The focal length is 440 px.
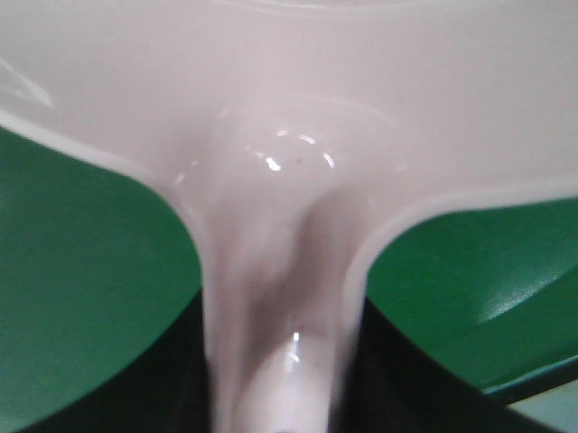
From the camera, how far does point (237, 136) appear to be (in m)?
0.12

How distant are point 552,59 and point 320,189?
0.07 meters

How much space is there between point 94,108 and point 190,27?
0.04 metres

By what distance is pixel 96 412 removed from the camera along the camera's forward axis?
0.203 feet

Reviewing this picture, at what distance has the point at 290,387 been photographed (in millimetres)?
96

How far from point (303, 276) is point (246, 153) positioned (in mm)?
35

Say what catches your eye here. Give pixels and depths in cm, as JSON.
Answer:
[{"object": "handle", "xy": [280, 360], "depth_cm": 9.6}, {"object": "pan", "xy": [290, 108], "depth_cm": 11.7}]

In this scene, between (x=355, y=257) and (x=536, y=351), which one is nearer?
(x=355, y=257)

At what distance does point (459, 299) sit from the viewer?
0.19 m

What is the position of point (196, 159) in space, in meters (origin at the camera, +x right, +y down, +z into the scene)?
(-0.021, -0.010, 0.119)

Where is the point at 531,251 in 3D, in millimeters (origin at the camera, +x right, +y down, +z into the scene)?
(96, 21, 169)

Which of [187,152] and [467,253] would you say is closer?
[187,152]

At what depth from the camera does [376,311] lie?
0.10 meters

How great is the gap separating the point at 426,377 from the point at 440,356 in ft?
0.57

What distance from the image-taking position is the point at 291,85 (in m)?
0.12

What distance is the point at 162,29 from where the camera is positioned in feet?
0.38

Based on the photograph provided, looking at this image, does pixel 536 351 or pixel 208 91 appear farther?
pixel 536 351

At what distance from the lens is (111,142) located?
0.491 feet
